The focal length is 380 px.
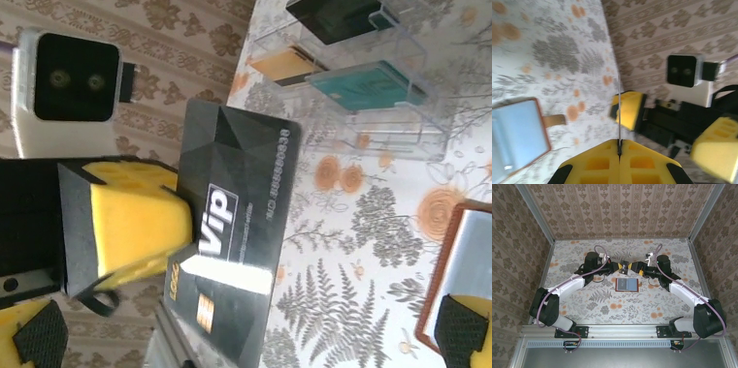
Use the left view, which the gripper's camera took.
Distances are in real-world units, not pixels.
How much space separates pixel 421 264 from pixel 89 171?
0.815 ft

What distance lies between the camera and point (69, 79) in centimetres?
17.8

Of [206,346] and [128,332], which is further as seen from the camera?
[128,332]

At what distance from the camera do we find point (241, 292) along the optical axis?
12.4 cm

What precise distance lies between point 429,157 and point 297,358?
0.237 metres

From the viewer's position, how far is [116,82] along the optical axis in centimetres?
19.2

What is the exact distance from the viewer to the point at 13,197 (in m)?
0.167

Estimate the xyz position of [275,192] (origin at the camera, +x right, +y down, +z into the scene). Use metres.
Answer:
(0.009, 0.002, 0.111)

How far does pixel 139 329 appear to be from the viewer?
2.614 feet

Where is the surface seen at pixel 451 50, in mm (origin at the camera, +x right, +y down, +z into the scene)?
(169, -110, 307)

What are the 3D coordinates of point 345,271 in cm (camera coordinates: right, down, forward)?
(9.4, 8.2, 35.7)

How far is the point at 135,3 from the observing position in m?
0.691

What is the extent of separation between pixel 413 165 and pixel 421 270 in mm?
87

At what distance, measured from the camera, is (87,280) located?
14.9cm

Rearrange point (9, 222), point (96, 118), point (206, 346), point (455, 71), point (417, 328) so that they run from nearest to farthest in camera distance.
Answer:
point (9, 222)
point (96, 118)
point (417, 328)
point (455, 71)
point (206, 346)

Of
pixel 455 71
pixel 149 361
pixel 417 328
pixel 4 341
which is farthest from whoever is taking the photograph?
pixel 149 361

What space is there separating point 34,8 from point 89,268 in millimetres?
654

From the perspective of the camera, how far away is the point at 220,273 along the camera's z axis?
0.131 metres

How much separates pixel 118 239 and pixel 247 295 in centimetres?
5.2

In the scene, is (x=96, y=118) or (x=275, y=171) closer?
(x=275, y=171)

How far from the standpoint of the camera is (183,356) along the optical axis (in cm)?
63.2

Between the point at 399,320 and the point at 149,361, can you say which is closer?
the point at 399,320

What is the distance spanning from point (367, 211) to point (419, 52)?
149 mm
